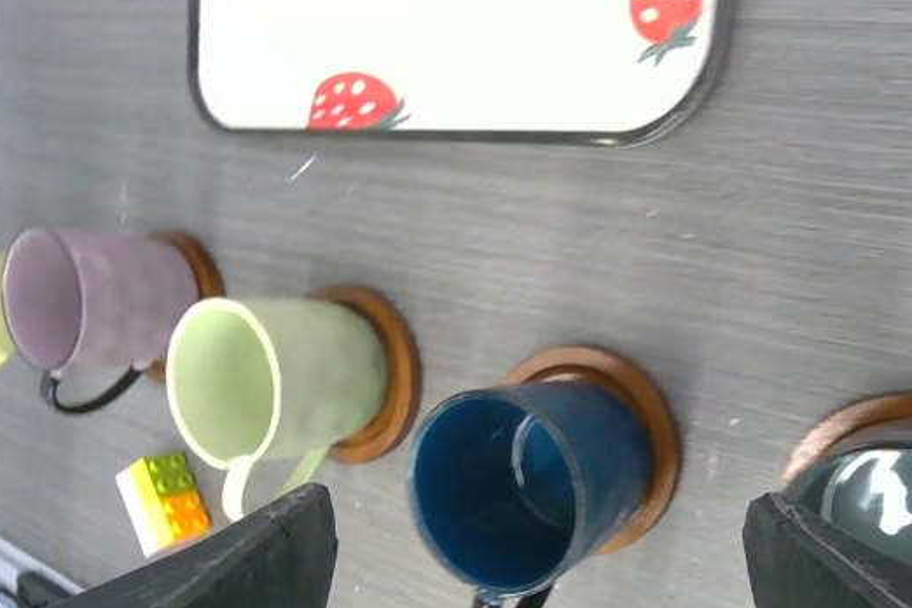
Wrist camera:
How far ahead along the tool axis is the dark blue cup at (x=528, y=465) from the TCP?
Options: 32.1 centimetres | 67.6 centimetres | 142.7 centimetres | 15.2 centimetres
15.2 centimetres

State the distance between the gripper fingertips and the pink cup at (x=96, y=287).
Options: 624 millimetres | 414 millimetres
414 millimetres

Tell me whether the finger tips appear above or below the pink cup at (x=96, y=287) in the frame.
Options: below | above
below

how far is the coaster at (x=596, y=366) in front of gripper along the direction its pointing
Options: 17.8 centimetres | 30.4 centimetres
17.8 centimetres

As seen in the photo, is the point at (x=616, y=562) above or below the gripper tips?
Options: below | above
below

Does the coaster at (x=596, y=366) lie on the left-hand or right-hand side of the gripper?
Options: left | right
right

